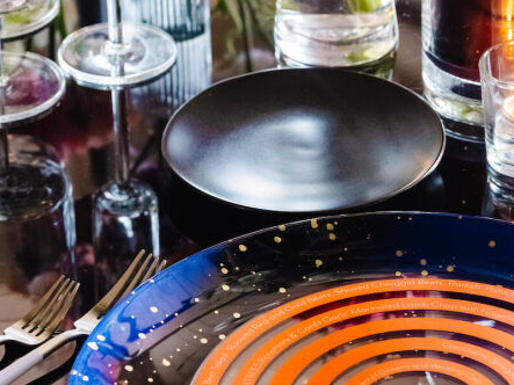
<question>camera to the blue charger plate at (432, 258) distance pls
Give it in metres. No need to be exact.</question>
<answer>Roughly 1.36 m</answer>
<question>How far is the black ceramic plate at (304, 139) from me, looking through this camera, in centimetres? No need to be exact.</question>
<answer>Roughly 148 cm</answer>
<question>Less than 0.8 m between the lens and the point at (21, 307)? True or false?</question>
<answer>False</answer>
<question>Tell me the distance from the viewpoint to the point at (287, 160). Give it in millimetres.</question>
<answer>Roughly 1465 mm</answer>
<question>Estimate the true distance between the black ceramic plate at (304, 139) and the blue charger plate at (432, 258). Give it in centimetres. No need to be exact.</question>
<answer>Roughly 15 cm</answer>
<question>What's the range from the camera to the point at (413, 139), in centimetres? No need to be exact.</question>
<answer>Roughly 147 cm</answer>
